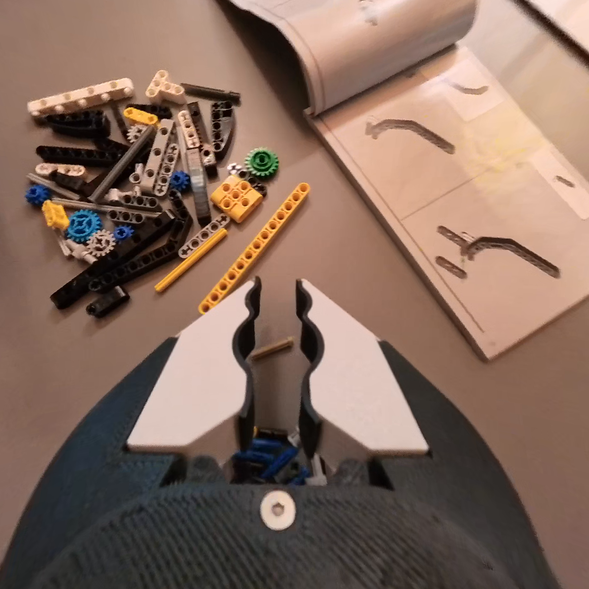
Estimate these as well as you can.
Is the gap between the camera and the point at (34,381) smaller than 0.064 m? Nope.
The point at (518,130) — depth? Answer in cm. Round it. 21 cm.
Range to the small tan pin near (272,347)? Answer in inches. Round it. 7 in.
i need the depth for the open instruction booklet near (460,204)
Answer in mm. 193 mm.
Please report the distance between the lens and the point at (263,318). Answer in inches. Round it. 7 in.
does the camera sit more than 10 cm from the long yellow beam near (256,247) Yep.
